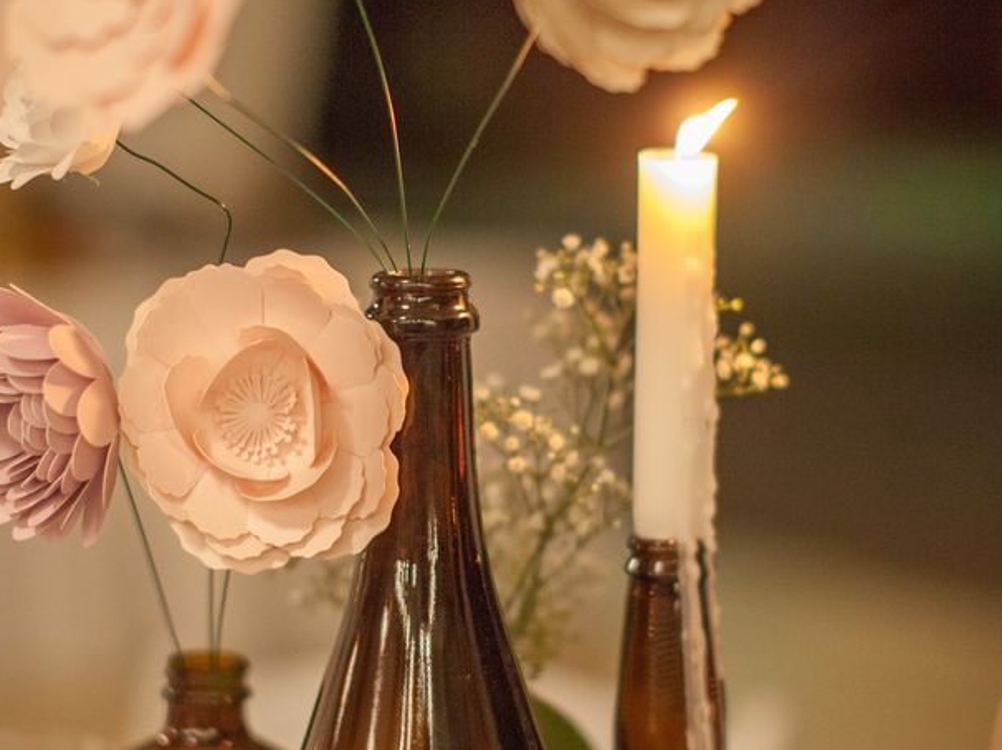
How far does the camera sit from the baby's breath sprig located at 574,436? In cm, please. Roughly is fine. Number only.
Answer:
98
